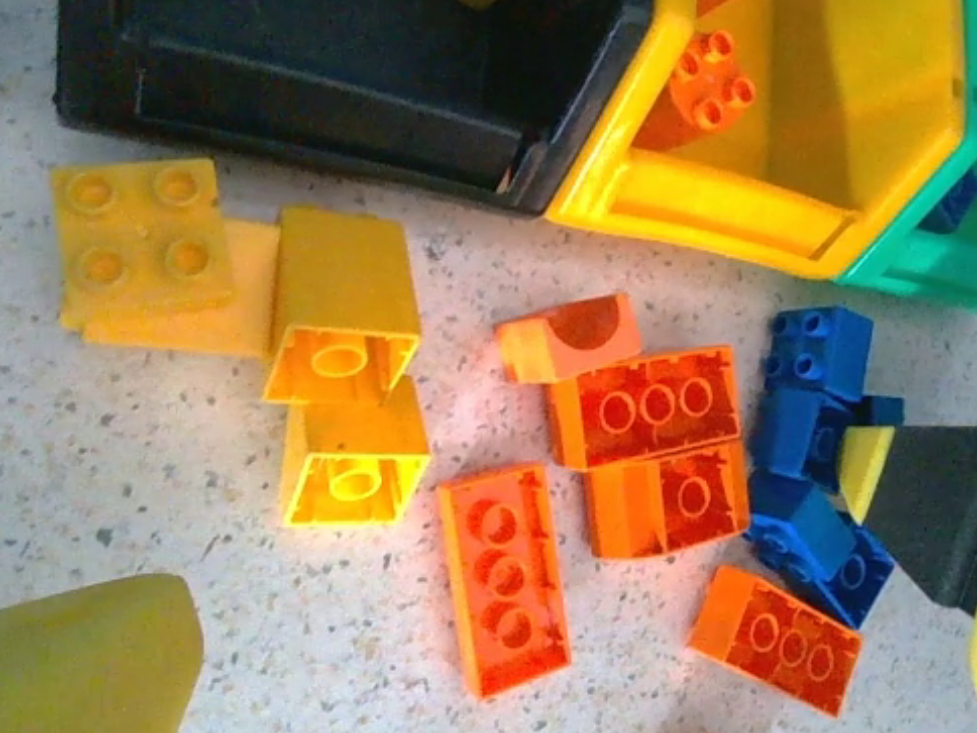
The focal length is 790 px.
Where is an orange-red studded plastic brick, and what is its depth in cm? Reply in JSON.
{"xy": [505, 584], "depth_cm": 23.8}
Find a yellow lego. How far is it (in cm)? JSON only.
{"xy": [344, 330], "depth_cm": 17.9}
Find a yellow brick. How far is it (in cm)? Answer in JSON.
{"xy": [354, 453], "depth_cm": 19.4}
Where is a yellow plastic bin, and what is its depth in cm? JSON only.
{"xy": [842, 17], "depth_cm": 28.1}
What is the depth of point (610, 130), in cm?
20.7
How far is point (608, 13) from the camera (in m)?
0.189
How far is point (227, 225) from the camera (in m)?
0.180
